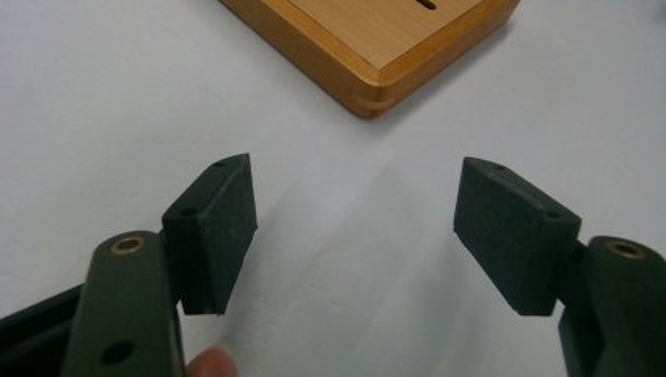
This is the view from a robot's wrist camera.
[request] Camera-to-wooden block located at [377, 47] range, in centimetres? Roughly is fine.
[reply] 14 centimeters.
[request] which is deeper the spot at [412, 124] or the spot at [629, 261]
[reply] The spot at [412, 124].
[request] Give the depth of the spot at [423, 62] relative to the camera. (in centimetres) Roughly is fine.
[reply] 14 centimeters.
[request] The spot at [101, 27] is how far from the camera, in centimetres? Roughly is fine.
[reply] 16 centimeters.
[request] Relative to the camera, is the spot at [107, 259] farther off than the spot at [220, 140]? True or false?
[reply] False.
